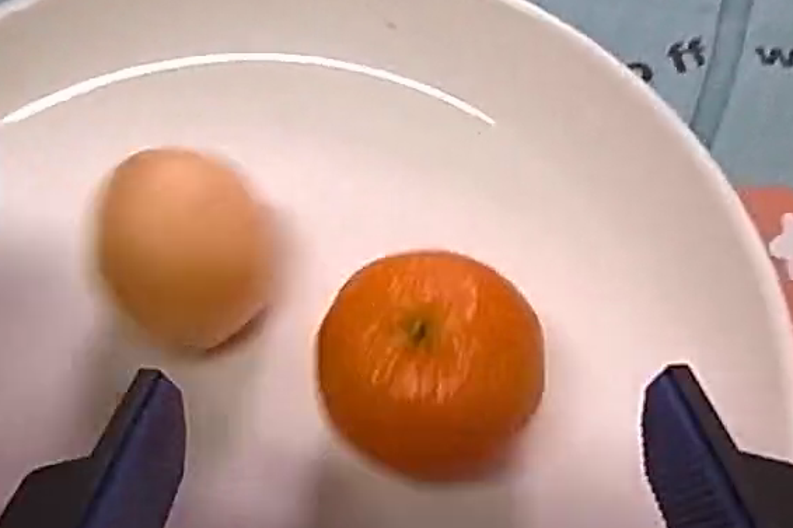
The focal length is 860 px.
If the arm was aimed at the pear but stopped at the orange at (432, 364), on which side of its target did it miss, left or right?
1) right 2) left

1

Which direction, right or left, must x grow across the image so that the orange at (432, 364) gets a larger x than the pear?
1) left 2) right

2

